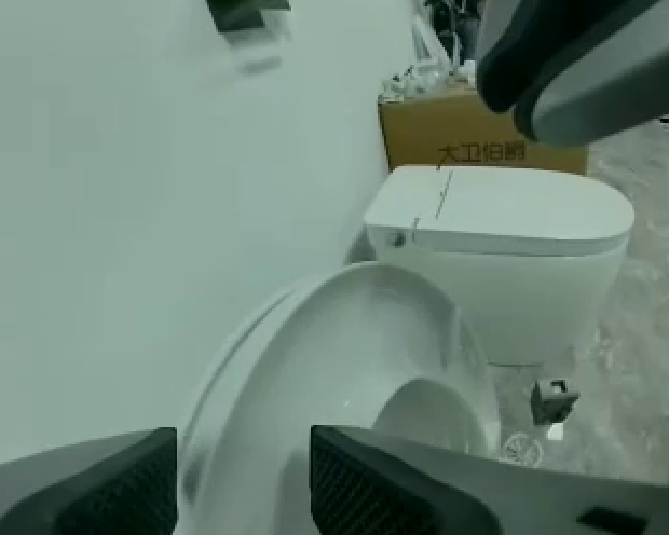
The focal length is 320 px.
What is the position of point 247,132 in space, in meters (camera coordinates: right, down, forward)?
(-0.150, -0.248, 0.552)

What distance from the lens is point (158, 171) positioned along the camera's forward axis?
38.5cm

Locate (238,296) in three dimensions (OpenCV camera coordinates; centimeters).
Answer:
(-16.6, 5.2, 55.1)

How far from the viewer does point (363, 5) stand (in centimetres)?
118.5

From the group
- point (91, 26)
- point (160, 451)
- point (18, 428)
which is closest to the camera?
point (160, 451)

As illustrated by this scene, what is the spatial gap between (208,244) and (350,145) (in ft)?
2.25

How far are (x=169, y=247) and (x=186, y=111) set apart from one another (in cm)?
21.0

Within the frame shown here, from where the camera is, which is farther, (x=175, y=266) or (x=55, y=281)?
(x=175, y=266)

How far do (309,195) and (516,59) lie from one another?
0.69 metres

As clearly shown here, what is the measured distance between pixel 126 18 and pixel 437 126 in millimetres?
1168

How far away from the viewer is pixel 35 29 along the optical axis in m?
0.21

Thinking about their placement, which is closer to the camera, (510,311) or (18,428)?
(18,428)

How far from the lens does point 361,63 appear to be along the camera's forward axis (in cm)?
111.7

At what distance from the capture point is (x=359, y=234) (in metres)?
1.09

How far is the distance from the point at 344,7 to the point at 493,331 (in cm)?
115.3

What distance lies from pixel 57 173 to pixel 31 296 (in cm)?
13.9

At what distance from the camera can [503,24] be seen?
0.347 feet

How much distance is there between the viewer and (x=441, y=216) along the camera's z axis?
2.702 feet

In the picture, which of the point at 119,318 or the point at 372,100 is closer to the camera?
the point at 119,318

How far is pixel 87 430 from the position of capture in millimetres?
293

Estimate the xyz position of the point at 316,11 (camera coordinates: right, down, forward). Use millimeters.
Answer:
(-13, -724, 798)

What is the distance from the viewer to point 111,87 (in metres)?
0.31

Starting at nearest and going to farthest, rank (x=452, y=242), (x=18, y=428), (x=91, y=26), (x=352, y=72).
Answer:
(x=18, y=428)
(x=91, y=26)
(x=452, y=242)
(x=352, y=72)
